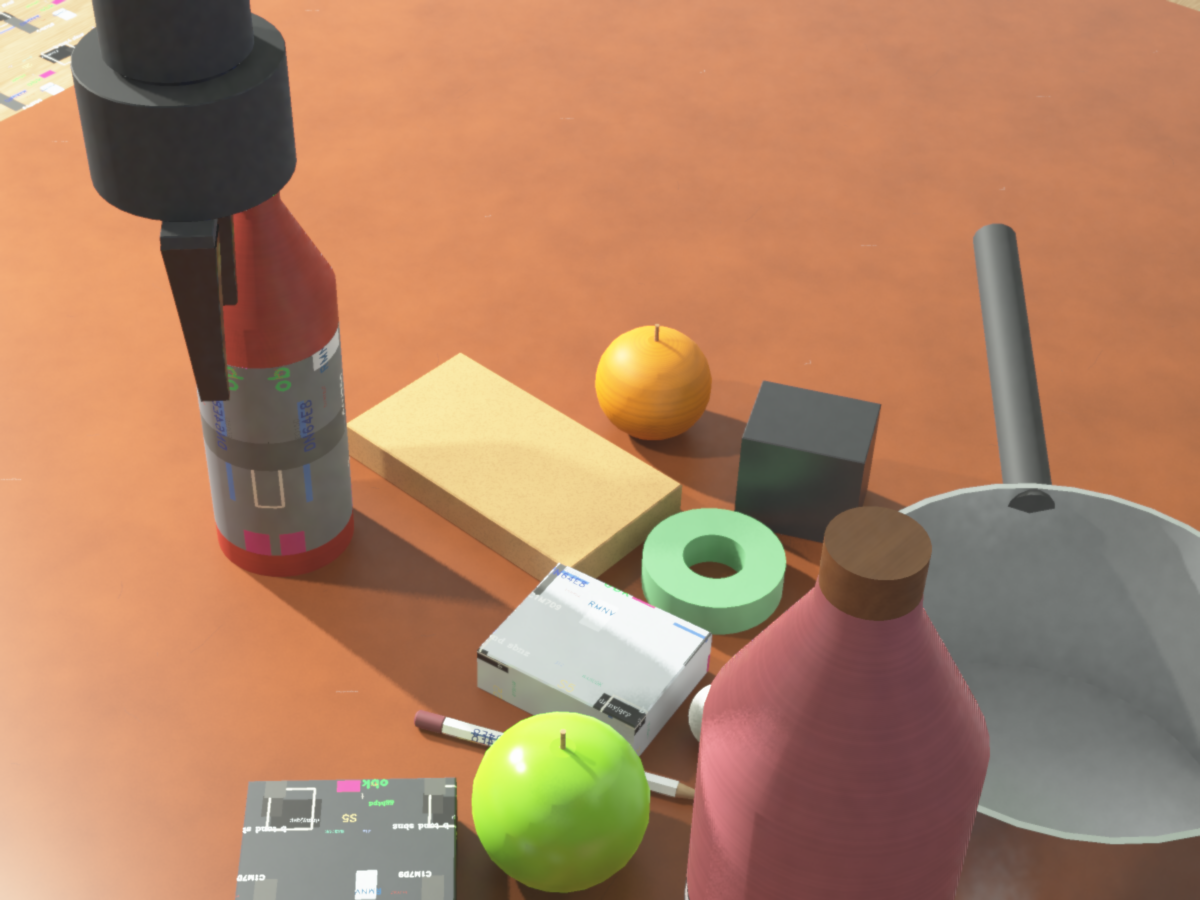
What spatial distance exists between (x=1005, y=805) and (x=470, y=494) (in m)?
0.309

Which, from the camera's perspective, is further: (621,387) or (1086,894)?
(621,387)

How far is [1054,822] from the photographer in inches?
33.05

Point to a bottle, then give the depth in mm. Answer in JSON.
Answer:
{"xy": [280, 406], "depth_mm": 877}

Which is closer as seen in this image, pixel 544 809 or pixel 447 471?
pixel 544 809

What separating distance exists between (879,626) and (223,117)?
0.292 meters

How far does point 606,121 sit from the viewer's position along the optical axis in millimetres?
1293

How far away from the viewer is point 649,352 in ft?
3.292

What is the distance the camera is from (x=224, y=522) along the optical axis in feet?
3.078

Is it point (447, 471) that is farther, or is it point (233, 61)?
point (447, 471)

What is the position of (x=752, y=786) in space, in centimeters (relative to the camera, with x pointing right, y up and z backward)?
(4.5, -9.9, -55.2)

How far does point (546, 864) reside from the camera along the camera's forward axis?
2.523ft

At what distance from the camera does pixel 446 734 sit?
871mm

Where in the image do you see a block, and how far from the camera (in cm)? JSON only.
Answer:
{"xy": [804, 459], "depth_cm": 94.6}

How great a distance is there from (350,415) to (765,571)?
0.260 metres

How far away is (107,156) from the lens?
662 mm

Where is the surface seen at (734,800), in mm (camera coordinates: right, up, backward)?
(40, -104, -558)

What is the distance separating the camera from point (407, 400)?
3.356 ft

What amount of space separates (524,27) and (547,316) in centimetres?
35.8
